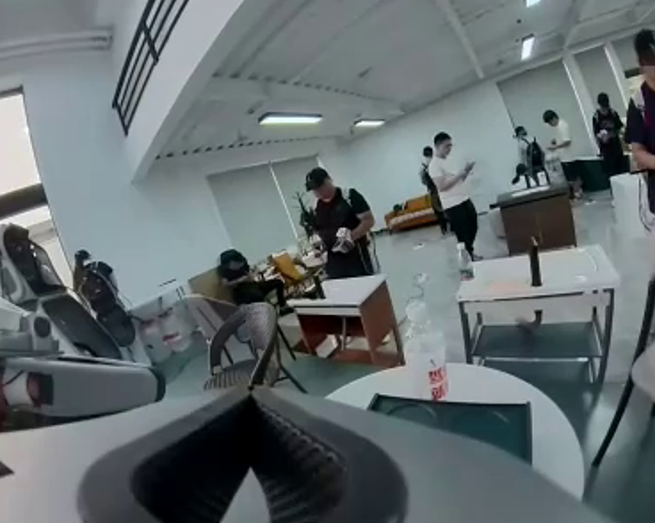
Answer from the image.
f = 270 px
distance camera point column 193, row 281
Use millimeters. Point column 193, row 281 sits about 3486 mm away.
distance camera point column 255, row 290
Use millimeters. Point column 255, row 290 sits about 3788 mm away.
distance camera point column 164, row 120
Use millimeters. Point column 164, row 120 sits about 2021 mm away.
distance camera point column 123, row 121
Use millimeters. Point column 123, row 121 sits about 2602 mm away.
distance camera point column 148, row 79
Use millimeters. Point column 148, row 79 sits about 1908 mm away.
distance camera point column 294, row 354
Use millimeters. Point column 294, row 354 sits about 2276 mm away.
